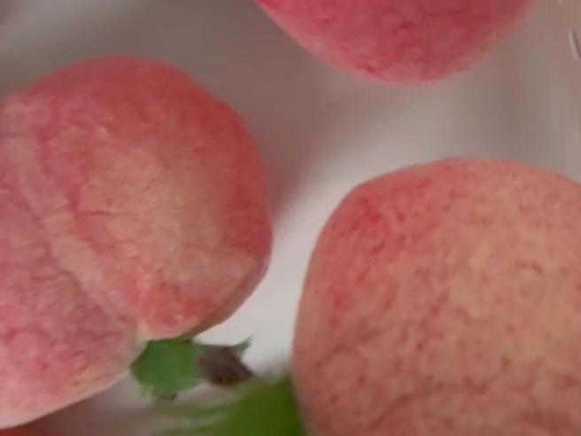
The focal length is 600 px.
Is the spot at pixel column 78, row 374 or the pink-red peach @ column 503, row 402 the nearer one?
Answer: The pink-red peach @ column 503, row 402 is closest.
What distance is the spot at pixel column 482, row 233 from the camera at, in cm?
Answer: It's 7.1 cm away.
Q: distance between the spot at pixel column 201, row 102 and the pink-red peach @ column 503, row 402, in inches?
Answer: I'd say 4.0 in.
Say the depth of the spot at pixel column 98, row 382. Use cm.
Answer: Looks like 14.1 cm.
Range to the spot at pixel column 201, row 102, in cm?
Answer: That's 14.6 cm.
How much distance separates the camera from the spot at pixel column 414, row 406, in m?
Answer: Its depth is about 0.067 m.
